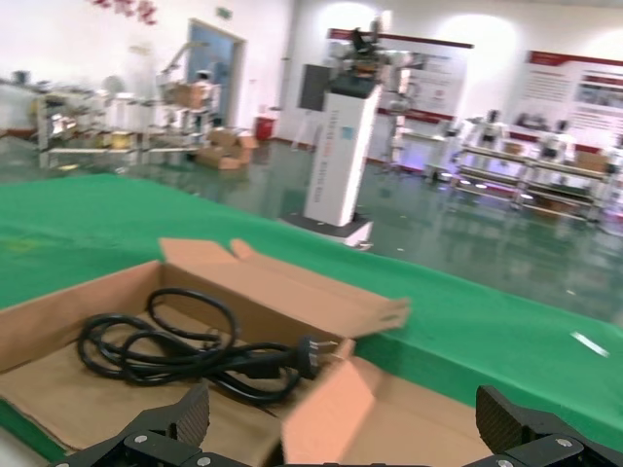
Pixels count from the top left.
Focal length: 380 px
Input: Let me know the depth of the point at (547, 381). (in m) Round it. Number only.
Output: 0.43
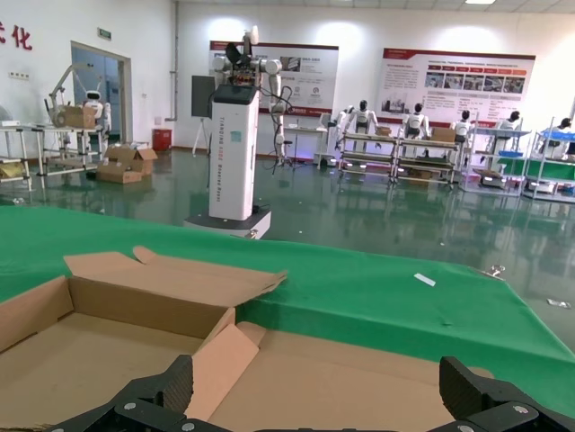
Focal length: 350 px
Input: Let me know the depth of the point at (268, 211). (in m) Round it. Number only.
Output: 2.95
